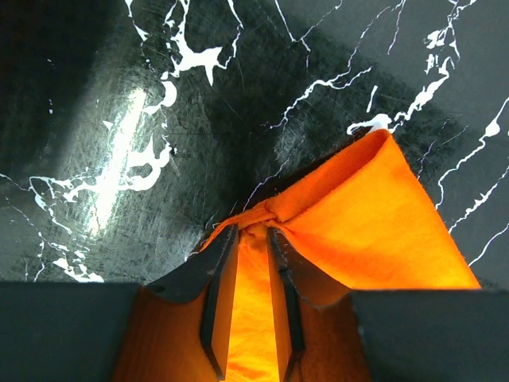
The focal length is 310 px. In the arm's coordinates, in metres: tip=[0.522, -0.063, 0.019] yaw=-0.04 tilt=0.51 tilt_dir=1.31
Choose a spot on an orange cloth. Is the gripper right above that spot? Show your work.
Orange cloth: at (359, 216)
Spot straight below the gripper: (251, 233)
Offset right in the image: about 0.051 m
Offset up in the image: about 0.010 m
Image right, in the arm's axes = (cos(yaw), sin(yaw)) = (cos(-0.04), sin(-0.04)) = (0.999, -0.040)
Image up, in the arm's axes = (-sin(yaw), cos(yaw)) = (0.040, 0.999)
Move = offset right * image right + offset up * image up = 0.051 * (0.999, -0.040) + 0.010 * (0.040, 0.999) = (0.051, 0.008) m
Target = tip + move = (0.522, -0.063) + (0.051, 0.008) = (0.573, -0.055) m
Length of the move = sqrt(0.051^2 + 0.008^2) = 0.052 m
Lined up (within 0.02 m)? 0.052 >= 0.02, so no
